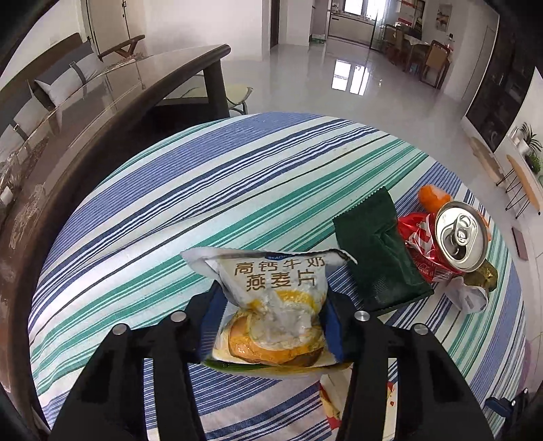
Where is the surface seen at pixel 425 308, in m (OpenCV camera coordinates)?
(0.127, 0.067, 0.127)

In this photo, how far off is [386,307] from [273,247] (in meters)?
0.09

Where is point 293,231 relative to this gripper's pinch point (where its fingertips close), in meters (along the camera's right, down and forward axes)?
(0.017, -0.031, 0.030)

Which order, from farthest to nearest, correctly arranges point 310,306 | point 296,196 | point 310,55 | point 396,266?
point 310,55
point 296,196
point 396,266
point 310,306

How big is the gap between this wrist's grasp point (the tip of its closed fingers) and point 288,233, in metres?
0.04

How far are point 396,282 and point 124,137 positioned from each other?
15.27 inches

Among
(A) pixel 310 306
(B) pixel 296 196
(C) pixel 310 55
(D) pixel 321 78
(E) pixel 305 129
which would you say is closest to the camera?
(A) pixel 310 306

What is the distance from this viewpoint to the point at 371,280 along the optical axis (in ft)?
0.41

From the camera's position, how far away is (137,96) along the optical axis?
0.812 ft

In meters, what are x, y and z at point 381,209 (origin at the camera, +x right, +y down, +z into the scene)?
(0.076, -0.013, 0.129)

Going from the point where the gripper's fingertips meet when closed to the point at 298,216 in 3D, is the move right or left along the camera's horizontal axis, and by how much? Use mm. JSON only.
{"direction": "right", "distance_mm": 22}

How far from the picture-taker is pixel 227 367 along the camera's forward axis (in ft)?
0.28

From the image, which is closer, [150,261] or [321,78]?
[150,261]

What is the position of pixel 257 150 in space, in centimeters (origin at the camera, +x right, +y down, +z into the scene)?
(-1.5, -8.2, 20.9)

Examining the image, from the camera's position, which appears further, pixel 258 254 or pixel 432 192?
pixel 432 192

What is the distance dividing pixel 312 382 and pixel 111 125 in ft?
1.25

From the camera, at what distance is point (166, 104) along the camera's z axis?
1.921ft

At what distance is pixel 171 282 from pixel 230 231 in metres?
0.06

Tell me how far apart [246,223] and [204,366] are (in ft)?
0.37

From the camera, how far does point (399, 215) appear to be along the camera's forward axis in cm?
17.2

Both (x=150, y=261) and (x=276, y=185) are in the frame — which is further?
(x=276, y=185)

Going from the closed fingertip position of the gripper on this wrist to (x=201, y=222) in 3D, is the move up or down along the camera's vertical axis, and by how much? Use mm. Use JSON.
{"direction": "up", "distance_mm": 39}

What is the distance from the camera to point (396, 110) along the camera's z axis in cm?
127.6

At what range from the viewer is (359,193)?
0.18 meters

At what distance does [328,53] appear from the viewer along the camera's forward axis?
2.13m

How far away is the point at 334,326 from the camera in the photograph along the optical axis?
75 mm
